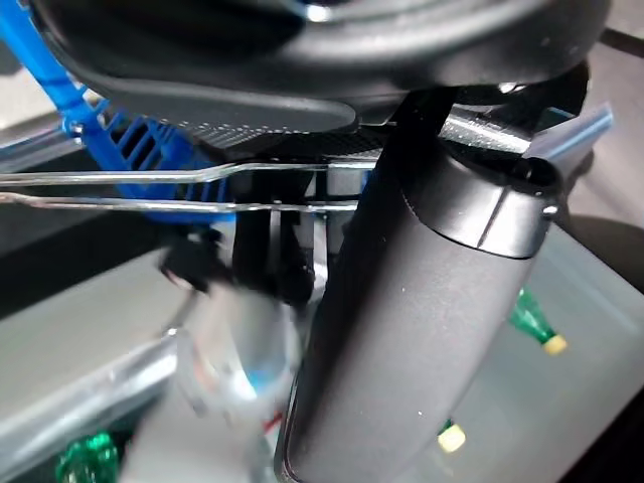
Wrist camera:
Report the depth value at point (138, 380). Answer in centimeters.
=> 35.9 cm
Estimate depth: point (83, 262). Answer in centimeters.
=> 61.3 cm
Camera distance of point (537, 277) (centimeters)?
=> 70.4 cm
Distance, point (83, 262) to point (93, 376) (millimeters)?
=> 347 mm
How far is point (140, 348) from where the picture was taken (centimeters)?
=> 37.0 cm
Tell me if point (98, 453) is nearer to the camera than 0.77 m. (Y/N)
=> Y
